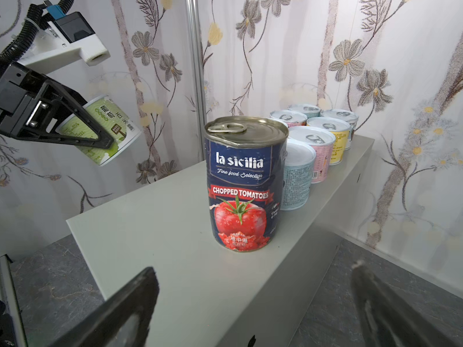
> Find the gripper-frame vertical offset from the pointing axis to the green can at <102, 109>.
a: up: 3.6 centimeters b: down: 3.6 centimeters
a
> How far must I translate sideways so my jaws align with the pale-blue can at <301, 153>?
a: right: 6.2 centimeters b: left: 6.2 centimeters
a
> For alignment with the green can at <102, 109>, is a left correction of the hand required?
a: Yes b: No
a
